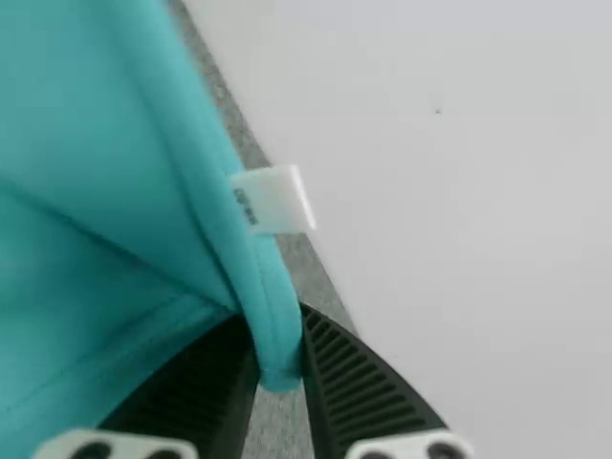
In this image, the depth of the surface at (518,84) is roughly 10.6 in.
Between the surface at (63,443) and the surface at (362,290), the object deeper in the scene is the surface at (362,290).
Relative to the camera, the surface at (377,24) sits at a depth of 10.7 in.
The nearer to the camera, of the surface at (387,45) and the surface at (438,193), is the surface at (387,45).
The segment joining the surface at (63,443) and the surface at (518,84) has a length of 11.3 in.
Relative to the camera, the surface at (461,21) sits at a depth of 10.1 in.
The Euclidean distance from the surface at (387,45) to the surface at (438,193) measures 4.5 in.
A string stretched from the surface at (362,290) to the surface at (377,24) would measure 9.2 in.
